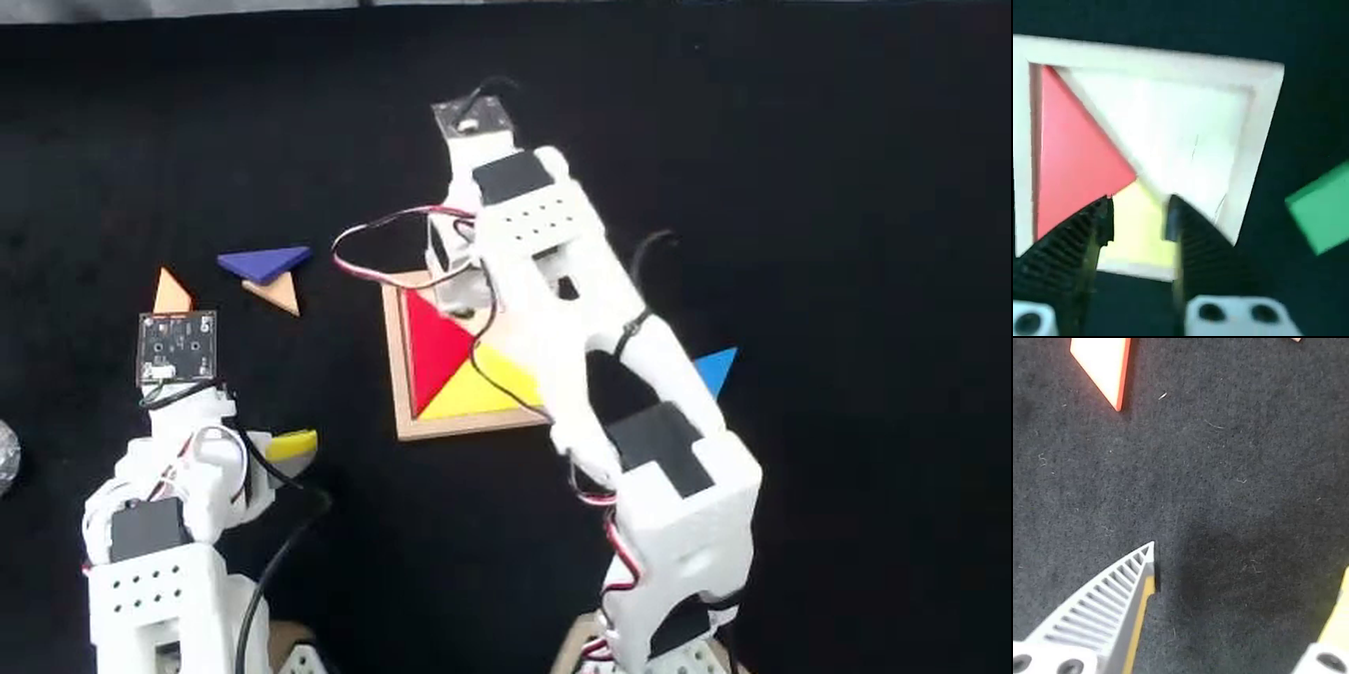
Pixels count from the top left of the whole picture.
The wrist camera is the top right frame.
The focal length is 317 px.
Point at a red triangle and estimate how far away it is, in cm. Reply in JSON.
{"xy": [1072, 161], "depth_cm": 16.7}
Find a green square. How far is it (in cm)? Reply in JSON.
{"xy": [1328, 206], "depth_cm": 16.3}
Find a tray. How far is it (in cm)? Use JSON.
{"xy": [1020, 140], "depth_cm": 16.3}
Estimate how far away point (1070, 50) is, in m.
0.15
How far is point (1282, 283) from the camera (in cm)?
19.5
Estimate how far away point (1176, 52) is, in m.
0.15
